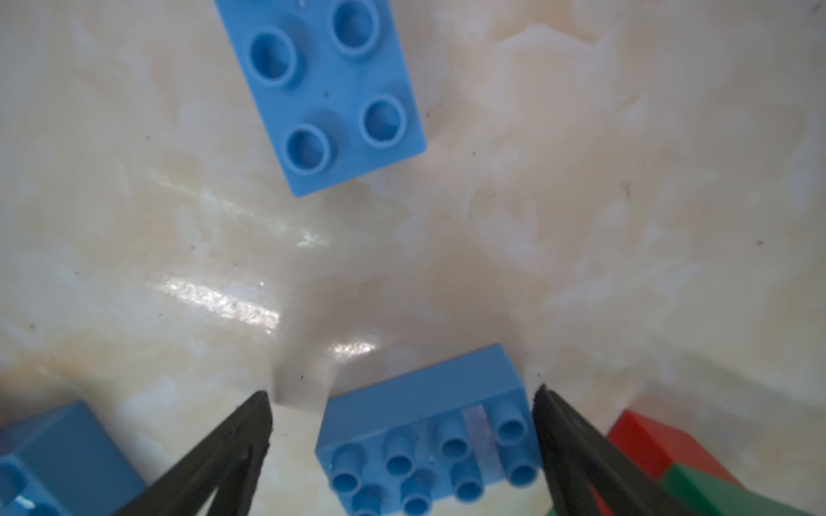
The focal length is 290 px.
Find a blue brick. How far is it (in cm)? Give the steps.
Pixel: (319, 56)
Edges: (254, 99), (400, 47)
Span in pixels = √((400 − 254)² + (99 − 47)²) = 155 px
Physical span ≈ 3.2 cm
Depth = focal length × physical span / span in pixels = 290 × 3.2 / 155 = 6.0 cm
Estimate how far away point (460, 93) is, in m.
0.078
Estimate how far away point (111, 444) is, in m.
0.103
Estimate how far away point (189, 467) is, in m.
0.064
